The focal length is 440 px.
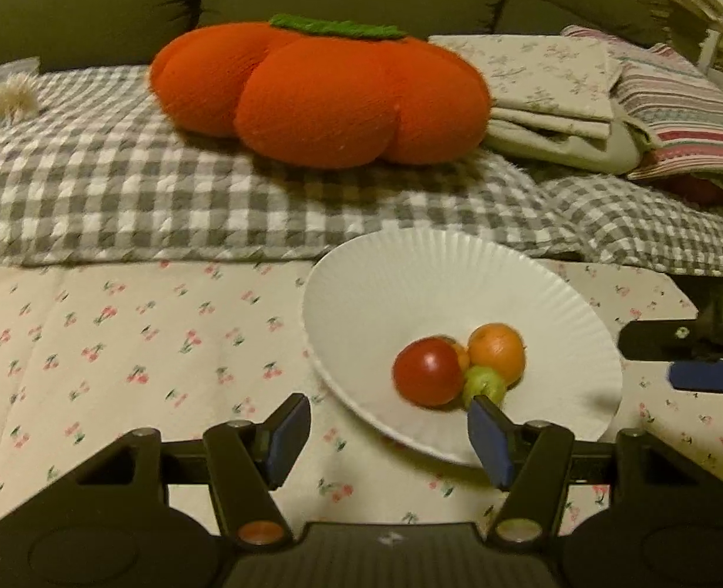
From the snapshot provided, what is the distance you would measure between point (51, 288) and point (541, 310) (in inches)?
15.04

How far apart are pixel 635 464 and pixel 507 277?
10.78 inches

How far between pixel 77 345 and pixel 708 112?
86.7 centimetres

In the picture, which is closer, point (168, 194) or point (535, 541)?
point (535, 541)

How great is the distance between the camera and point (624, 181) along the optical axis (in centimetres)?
54.2

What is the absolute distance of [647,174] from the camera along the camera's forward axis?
53.1 cm

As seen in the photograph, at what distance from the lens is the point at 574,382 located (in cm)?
25.8

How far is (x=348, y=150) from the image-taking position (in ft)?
1.097

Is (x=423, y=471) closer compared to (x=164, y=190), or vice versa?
(x=423, y=471)

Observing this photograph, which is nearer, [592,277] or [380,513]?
[380,513]

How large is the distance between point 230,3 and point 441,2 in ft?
1.330

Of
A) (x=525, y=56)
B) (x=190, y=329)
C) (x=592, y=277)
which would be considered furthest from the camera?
(x=525, y=56)

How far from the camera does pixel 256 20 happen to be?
687 millimetres

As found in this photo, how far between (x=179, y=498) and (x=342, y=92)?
0.295m

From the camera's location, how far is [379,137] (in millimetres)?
339

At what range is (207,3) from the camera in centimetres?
66.9

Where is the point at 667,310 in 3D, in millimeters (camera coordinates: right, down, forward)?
(314, 16, 372)

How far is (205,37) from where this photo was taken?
336 mm

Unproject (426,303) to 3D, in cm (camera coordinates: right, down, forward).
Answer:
(4.8, 0.7, 32.1)

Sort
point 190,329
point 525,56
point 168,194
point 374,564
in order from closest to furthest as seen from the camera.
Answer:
point 374,564 → point 190,329 → point 168,194 → point 525,56

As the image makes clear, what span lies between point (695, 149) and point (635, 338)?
535mm

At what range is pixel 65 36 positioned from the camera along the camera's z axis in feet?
1.925

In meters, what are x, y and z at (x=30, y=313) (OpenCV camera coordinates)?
(-0.250, 0.013, 0.260)
